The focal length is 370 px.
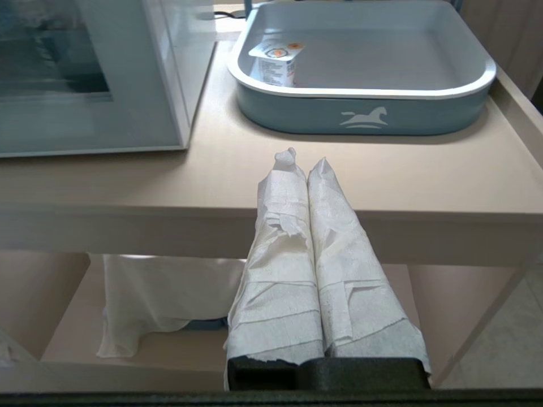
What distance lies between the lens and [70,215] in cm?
41.0

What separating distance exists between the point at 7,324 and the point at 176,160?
21.55 inches

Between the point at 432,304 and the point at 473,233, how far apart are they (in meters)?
0.386

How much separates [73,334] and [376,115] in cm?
79.3

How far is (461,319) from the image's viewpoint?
0.595 m

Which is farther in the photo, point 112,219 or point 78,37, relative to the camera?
point 112,219

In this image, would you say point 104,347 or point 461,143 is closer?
point 461,143

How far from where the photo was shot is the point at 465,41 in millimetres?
541

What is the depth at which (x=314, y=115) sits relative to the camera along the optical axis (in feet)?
1.471

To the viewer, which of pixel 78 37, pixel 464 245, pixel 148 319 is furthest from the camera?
pixel 148 319

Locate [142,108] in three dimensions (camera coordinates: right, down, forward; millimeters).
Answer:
(-140, -103, 397)

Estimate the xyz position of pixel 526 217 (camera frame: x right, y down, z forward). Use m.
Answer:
(0.258, 0.014, 0.366)

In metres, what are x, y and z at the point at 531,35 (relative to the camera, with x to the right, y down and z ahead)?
(0.638, -0.413, 0.888)

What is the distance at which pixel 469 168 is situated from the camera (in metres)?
0.411

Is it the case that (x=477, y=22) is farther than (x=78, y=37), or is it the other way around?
(x=477, y=22)

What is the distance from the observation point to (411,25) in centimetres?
67.0

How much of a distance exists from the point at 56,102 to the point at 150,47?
0.129 m

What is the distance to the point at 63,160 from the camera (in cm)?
44.7

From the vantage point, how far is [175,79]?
40.0 cm

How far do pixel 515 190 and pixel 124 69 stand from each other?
423 mm

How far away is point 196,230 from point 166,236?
0.042 metres

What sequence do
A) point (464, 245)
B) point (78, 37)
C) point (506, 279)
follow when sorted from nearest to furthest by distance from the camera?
point (78, 37) → point (464, 245) → point (506, 279)

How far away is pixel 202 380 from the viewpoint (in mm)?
784
